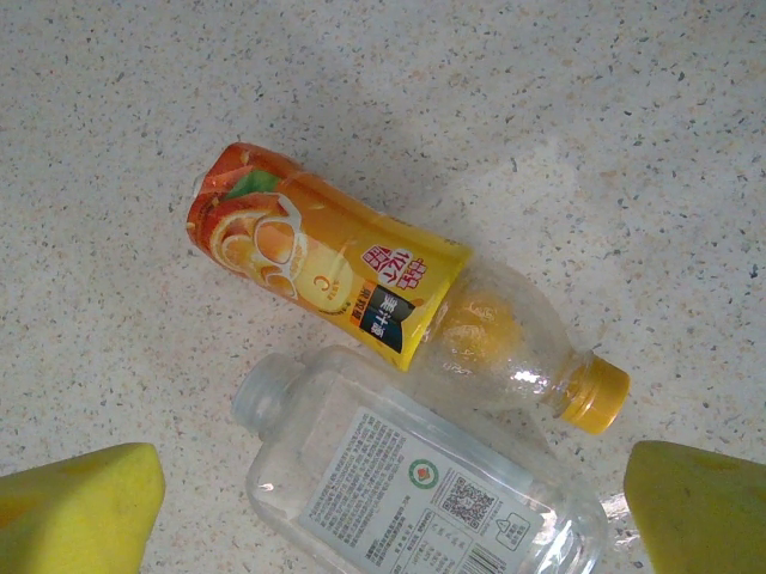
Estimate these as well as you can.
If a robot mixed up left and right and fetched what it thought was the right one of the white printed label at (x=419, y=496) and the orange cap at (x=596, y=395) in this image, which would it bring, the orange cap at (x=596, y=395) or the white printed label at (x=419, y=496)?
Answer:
the white printed label
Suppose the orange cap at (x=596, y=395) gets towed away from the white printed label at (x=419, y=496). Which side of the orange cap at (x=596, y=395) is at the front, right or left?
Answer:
right
